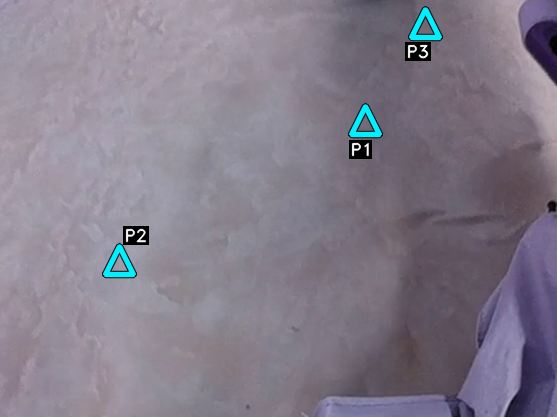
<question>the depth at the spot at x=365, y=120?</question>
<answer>Depth: 0.244 m.</answer>
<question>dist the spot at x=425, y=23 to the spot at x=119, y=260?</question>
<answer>Estimated: 0.259 m.</answer>
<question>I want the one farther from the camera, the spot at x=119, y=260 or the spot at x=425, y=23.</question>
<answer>It's the spot at x=425, y=23.</answer>
